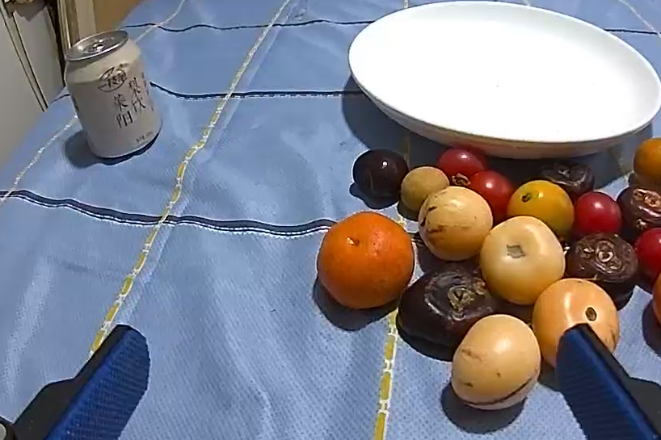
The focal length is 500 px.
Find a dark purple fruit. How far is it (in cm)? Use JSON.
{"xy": [379, 172], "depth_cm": 29.8}
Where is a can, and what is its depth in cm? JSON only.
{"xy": [105, 77], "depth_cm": 32.6}
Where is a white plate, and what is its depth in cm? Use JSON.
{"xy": [513, 81], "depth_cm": 40.0}
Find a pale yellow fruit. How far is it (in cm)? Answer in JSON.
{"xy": [495, 361], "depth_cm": 18.0}
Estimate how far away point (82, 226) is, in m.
0.307
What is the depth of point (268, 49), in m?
0.502
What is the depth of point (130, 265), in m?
0.279
